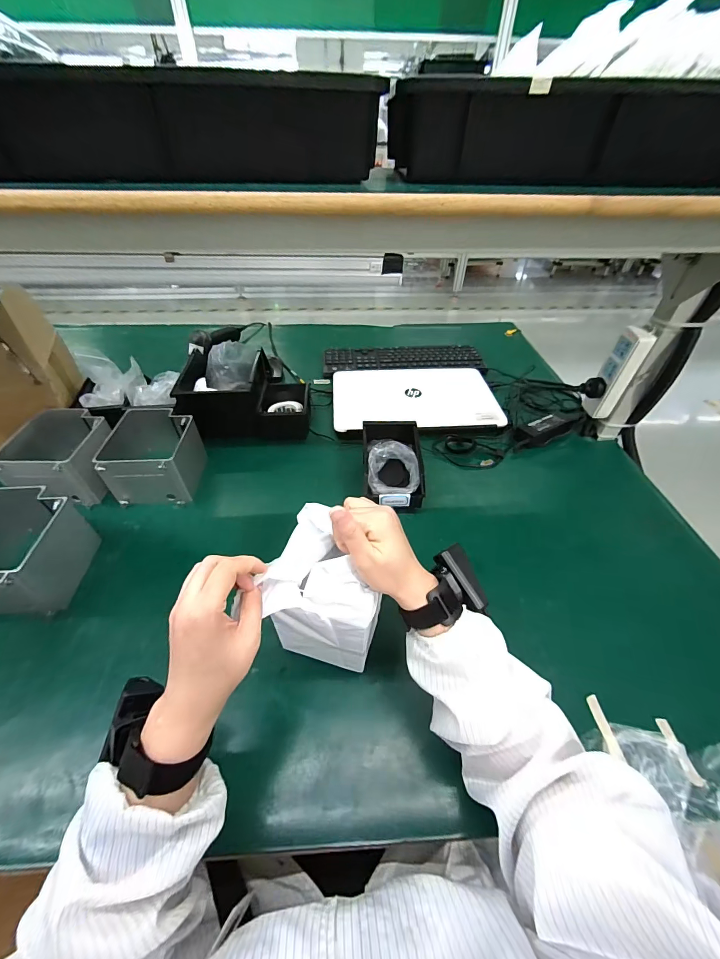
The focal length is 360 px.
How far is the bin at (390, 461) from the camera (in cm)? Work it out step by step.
Edge pixels: (395, 421), (398, 511)
True size ≈ 16.5 cm
Size in pixels = √((398 - 395)² + (511 - 421)²) = 90 px
Distance from the camera = focal length × true size / size in pixels = 360 × 16.5 / 90 = 66.0 cm
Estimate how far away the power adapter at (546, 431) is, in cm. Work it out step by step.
Edge pixels: (515, 442), (580, 417)
True size ≈ 14.7 cm
Size in pixels = √((580 - 515)² + (442 - 417)²) = 70 px
Distance from the camera = focal length × true size / size in pixels = 360 × 14.7 / 70 = 75.6 cm
